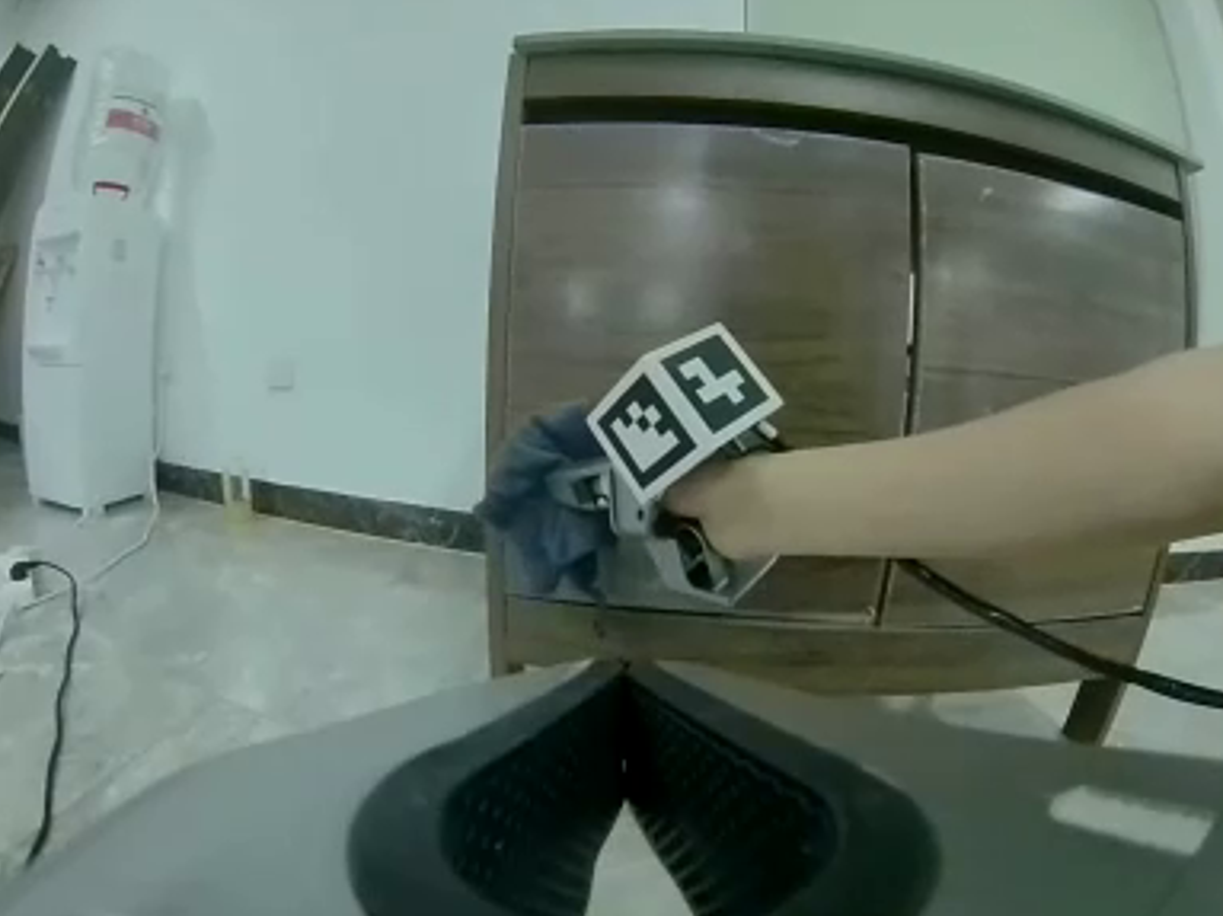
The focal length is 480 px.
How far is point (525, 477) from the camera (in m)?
0.387
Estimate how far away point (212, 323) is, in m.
1.040
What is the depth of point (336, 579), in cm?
83.3
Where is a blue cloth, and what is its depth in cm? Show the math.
Position in the image: (554, 540)
Endpoints: (532, 420), (552, 592)
Apparent span = √((552 − 532)² + (592 − 420)²) = 173 px
Physical span ≈ 14.5 cm
Depth = focal length × physical span ÷ apparent span = 480 × 14.5 ÷ 173 = 40.2 cm
